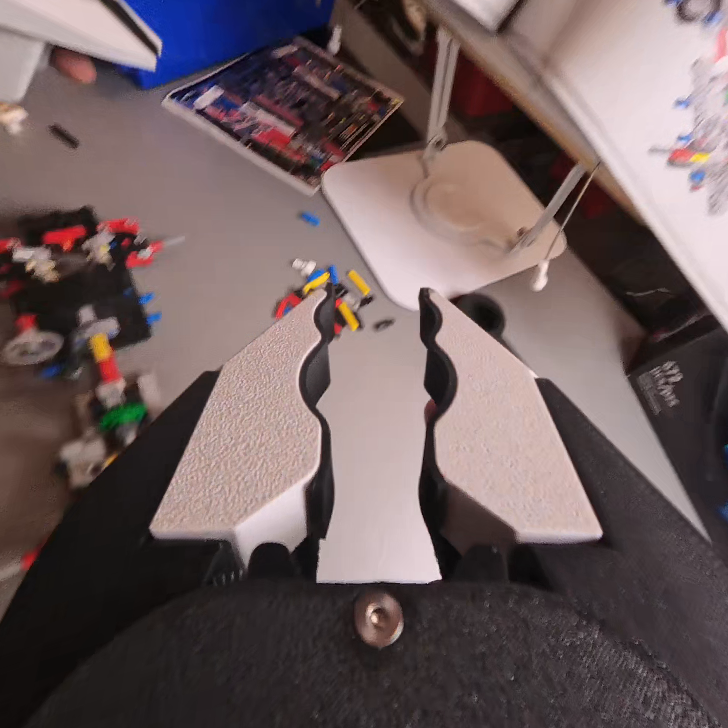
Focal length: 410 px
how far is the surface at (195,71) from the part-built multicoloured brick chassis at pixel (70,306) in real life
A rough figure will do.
It comes to 30 cm.
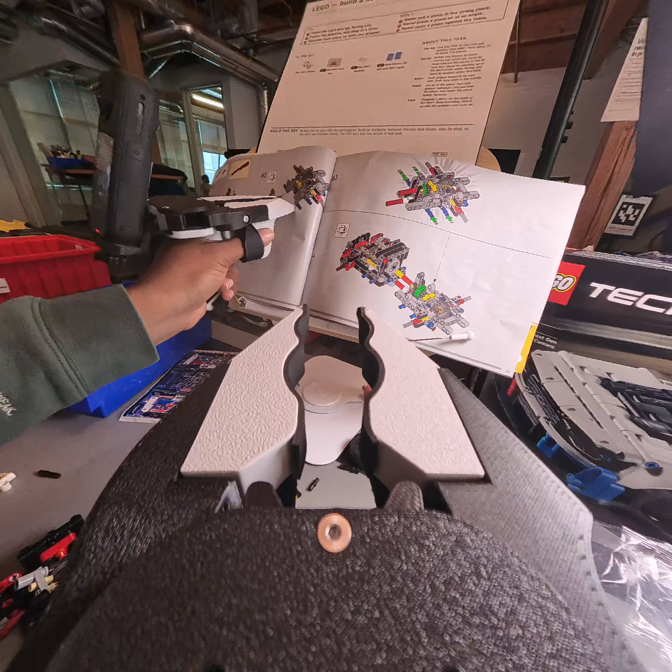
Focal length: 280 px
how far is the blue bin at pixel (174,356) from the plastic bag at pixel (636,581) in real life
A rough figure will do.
It comes to 63 cm.
